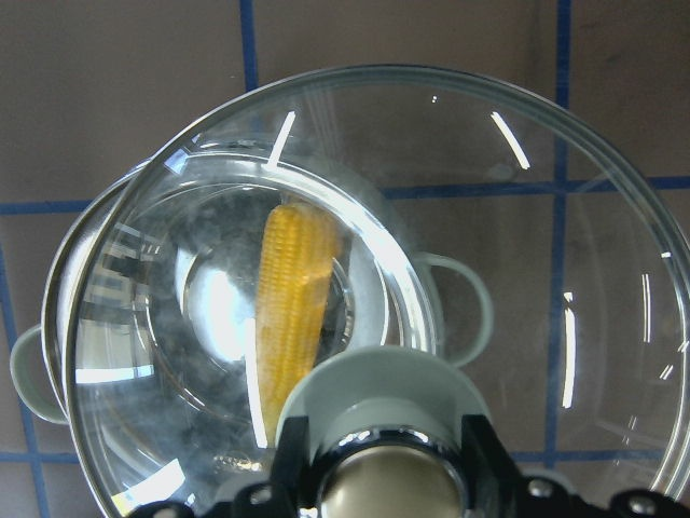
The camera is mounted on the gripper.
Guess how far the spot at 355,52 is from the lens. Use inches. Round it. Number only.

15

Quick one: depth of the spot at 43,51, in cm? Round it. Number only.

40

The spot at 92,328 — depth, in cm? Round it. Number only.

20

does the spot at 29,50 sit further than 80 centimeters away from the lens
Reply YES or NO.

NO

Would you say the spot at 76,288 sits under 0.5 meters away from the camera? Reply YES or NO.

YES

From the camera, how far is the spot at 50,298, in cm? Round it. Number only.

30

